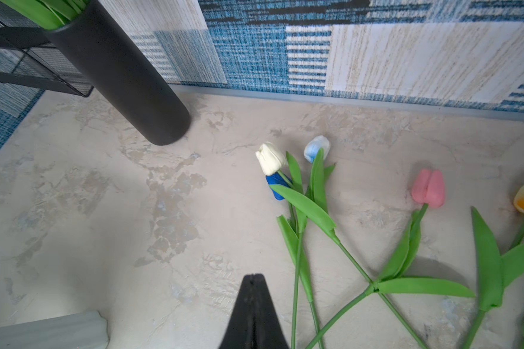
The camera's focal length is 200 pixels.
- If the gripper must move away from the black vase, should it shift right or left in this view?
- Right.
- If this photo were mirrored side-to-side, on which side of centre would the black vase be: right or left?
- Right.
